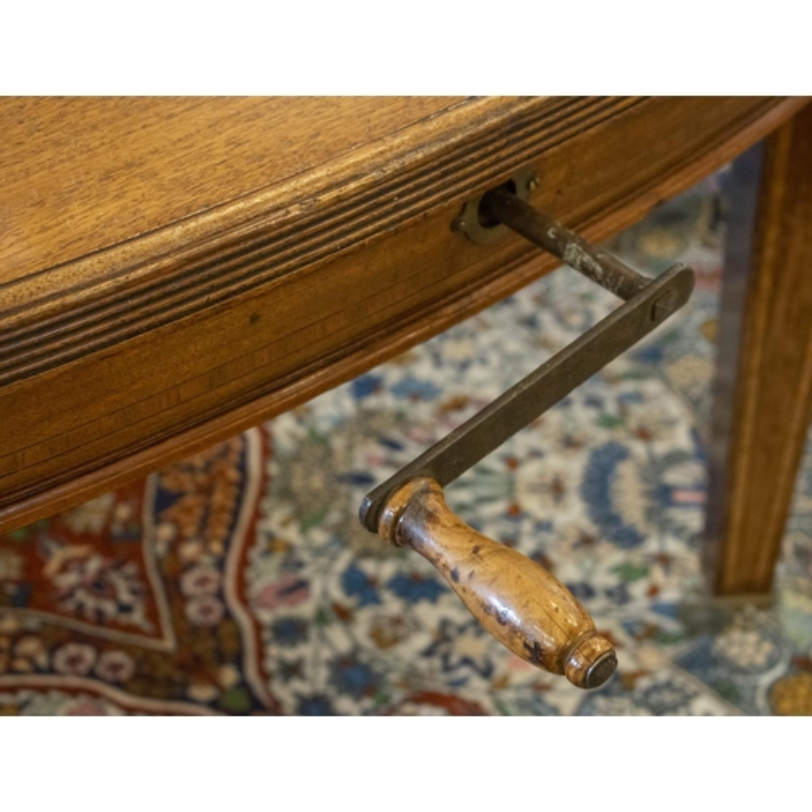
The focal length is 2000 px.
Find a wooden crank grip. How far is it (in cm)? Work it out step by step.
Pixel: (501, 587)
Edges: (392, 496), (608, 678)
Size in the image = sqrt((608 - 392)**2 + (678 - 496)**2) = 282 px
Physical size ~ 9.5 cm
Depth = focal length * physical size / size in the image = 2000 * 9.5 / 282 = 67.4 cm
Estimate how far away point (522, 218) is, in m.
0.77
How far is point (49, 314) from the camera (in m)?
0.67
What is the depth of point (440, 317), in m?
0.80
